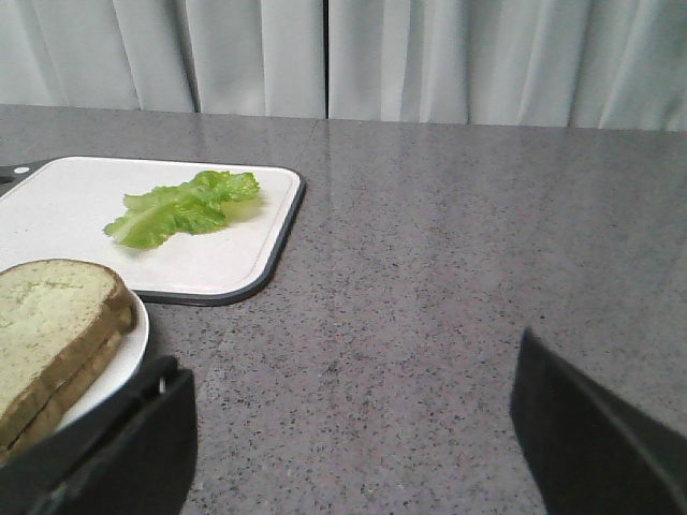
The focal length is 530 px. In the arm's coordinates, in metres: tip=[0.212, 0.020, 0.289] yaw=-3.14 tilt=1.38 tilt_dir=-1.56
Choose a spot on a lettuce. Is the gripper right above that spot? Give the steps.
Lettuce: at (181, 208)
Going straight down, the gripper lands: below the image
Gap right in the image: about -0.161 m
Gap up in the image: about 0.365 m
Image right, in the arm's axes = (cos(yaw), sin(yaw)) = (cos(-3.14), sin(-3.14)) = (-1.000, -0.002)
Image up, in the arm's axes = (-sin(yaw), cos(yaw)) = (0.002, -1.000)
Move = gap right * image right + gap up * image up = -0.161 * (-1.000, -0.002) + 0.365 * (0.002, -1.000) = (0.162, -0.365) m
Target = tip + move = (0.212, 0.020) + (0.162, -0.365) = (0.374, -0.345) m
Distance to move = sqrt(0.162^2 + (-0.365)^2) = 0.399 m
Lined up (within 0.02 m)? 0.399 >= 0.02, so no
